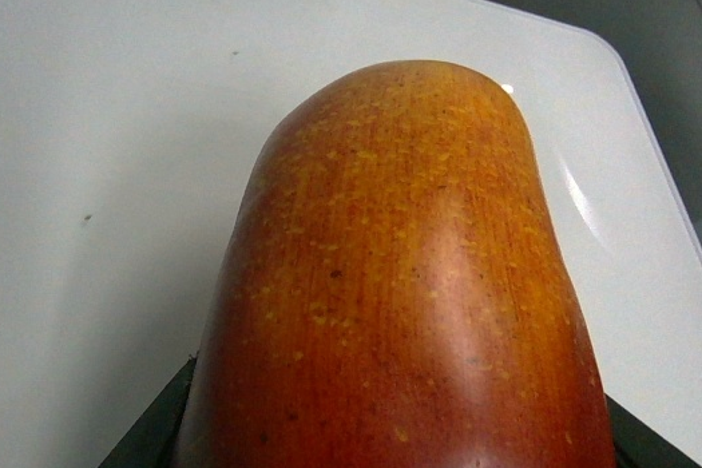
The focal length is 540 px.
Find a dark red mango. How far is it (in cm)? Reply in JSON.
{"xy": [412, 329], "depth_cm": 5.9}
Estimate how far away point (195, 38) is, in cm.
17.0
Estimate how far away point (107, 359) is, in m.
0.116
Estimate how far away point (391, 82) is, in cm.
7.8
